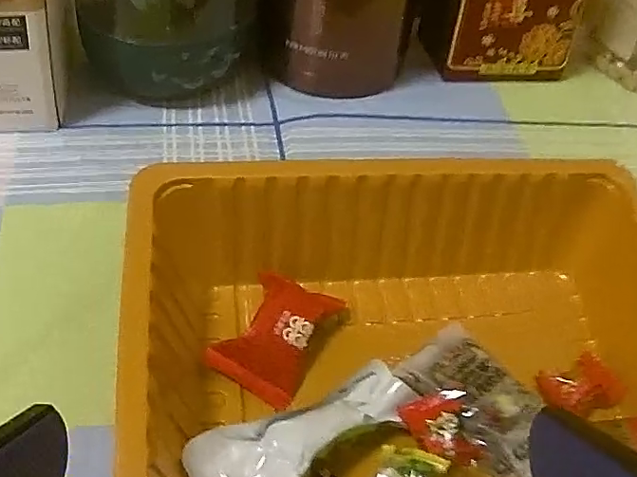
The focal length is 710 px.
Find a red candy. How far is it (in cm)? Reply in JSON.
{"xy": [280, 337], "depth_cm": 33.3}
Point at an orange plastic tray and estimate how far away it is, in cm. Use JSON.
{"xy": [376, 175], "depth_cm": 35.4}
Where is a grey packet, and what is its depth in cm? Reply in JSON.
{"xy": [469, 390], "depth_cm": 31.8}
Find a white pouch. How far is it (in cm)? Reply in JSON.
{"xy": [290, 456], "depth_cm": 27.6}
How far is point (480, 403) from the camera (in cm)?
31.4
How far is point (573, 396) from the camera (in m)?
0.327
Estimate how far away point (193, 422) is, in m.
0.311
